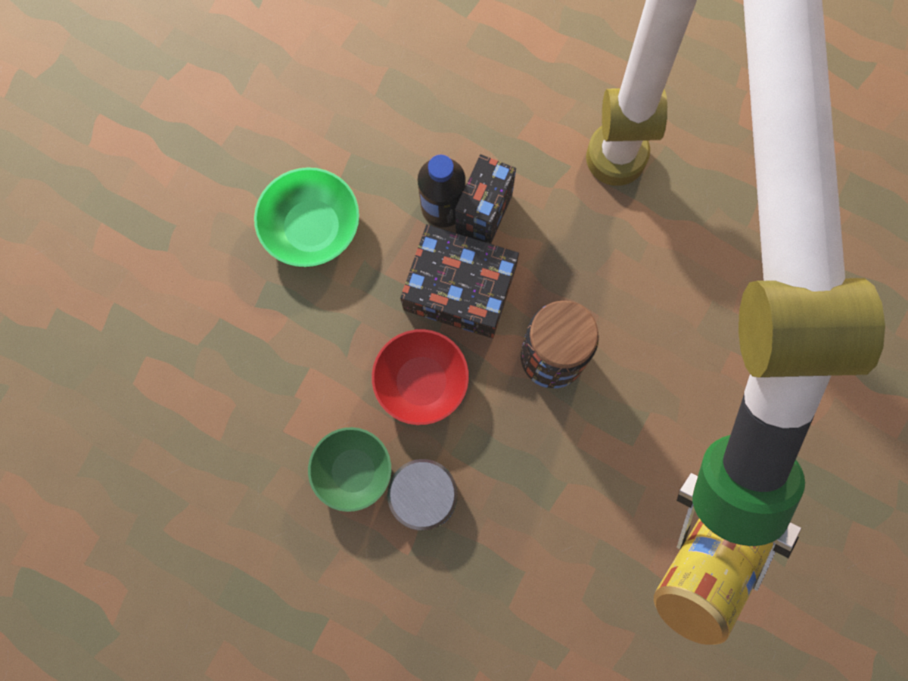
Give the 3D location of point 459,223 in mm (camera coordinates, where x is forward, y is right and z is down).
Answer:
(1083, 7, -151)

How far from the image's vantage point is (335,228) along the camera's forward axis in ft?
3.69

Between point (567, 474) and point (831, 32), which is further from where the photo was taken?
point (831, 32)

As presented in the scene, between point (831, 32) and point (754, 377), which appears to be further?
point (831, 32)

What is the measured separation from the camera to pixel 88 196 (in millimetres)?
1145

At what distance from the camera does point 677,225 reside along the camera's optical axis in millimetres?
1126

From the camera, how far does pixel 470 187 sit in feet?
3.43

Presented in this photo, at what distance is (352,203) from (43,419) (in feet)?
1.59

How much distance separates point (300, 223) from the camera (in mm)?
1128

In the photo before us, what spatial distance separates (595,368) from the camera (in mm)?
1084

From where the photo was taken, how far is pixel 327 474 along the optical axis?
105.1 centimetres

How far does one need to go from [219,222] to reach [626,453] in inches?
24.34

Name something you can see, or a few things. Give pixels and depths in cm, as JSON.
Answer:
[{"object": "can", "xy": [422, 494], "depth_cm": 101.7}, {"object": "jar", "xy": [559, 343], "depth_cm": 95.1}]

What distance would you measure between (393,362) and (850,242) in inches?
24.64

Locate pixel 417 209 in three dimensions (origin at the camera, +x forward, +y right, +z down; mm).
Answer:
(1135, -50, -177)

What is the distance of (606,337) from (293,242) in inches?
16.99

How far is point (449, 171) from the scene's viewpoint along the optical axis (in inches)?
39.69

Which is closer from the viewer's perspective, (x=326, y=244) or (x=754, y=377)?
(x=754, y=377)
